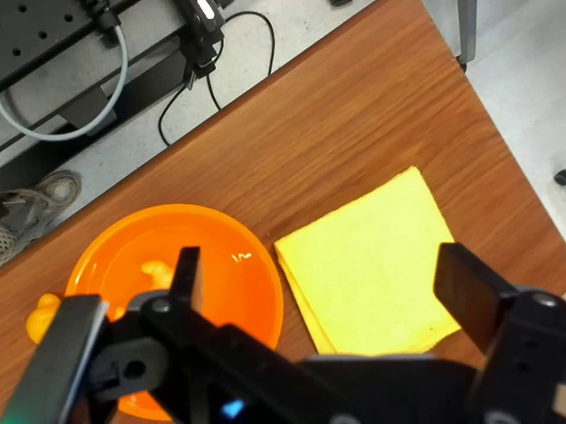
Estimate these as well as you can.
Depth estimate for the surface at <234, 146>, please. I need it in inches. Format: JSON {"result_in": 14.1}
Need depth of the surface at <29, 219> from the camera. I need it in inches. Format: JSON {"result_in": 35.2}
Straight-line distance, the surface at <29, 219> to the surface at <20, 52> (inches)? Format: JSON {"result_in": 26.4}
